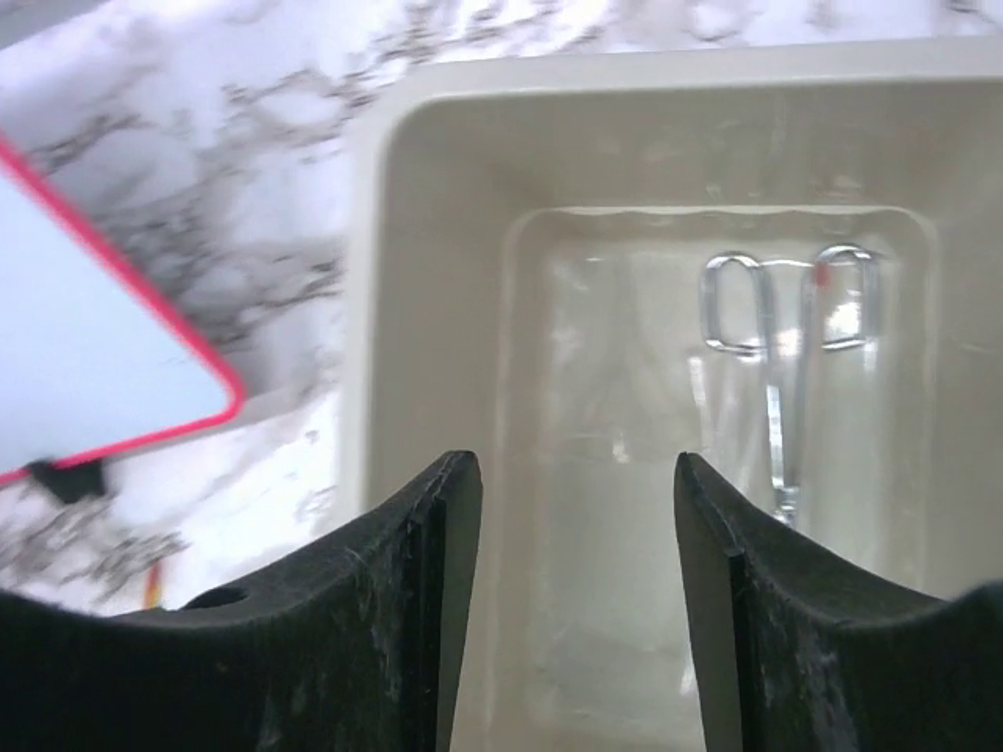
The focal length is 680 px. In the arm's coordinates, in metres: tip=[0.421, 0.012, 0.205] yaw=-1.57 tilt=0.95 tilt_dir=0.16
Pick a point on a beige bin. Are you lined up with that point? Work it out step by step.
Beige bin: pixel (715, 63)
Going straight down, the gripper lands at: (672, 441)
Gap right in the image ~ 0.031 m
Gap up in the image ~ 0.109 m
Image right, in the arm's axes = (cos(yaw), sin(yaw)) = (cos(-1.57), sin(-1.57)) = (0.001, -1.000)
Image up, in the arm's axes = (-sin(yaw), cos(yaw)) = (1.000, 0.001)
Move = gap right * image right + gap up * image up = 0.031 * (0.001, -1.000) + 0.109 * (1.000, 0.001) = (0.109, -0.031) m
Target = tip + move = (0.421, 0.012) + (0.109, -0.031) = (0.530, -0.019) m
Distance to move = sqrt(0.109**2 + (-0.031)**2) = 0.113 m
Lined up (within 0.02 m)? 0.113 >= 0.02, so no
